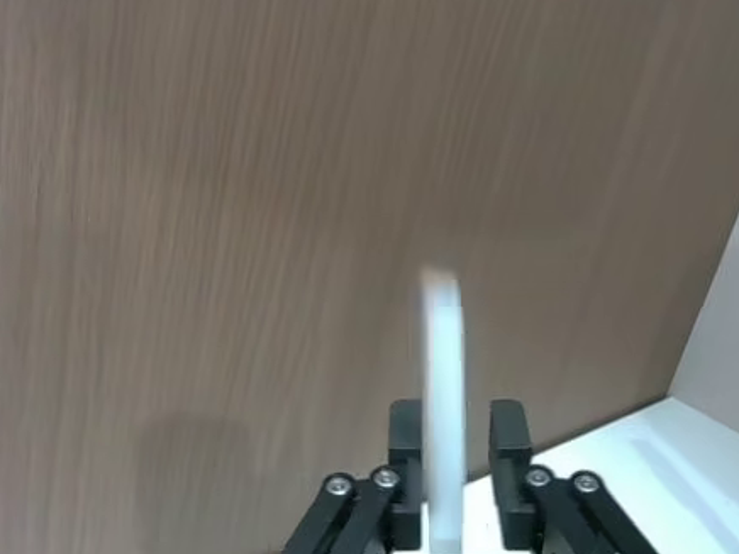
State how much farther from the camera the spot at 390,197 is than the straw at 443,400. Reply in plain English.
By about 16.8 centimetres.
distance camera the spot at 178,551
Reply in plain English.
Estimated at 33.6 centimetres.
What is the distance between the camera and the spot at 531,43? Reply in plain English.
Somewhere near 35.1 centimetres.
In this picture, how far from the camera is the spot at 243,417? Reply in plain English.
Close to 32.8 centimetres.
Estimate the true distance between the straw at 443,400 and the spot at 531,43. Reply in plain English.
Close to 25.4 centimetres.
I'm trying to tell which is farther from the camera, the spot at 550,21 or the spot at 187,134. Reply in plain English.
Farther: the spot at 550,21
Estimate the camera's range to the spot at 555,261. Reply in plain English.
The spot at 555,261 sits about 46.2 centimetres away.
